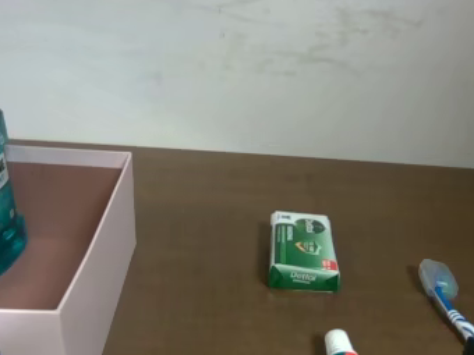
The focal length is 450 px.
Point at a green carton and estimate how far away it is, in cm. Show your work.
Position in the image: (304, 270)
Opposite edges: (271, 250), (334, 252)
Size in the image = √((334 − 271)² + (252 − 250)²) = 63 px
Real size ≈ 5.3 cm
Depth = focal length × real size / size in the image = 450 × 5.3 / 63 = 37.9 cm
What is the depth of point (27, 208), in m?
0.403
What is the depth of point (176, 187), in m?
0.527
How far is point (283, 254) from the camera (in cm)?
37.8
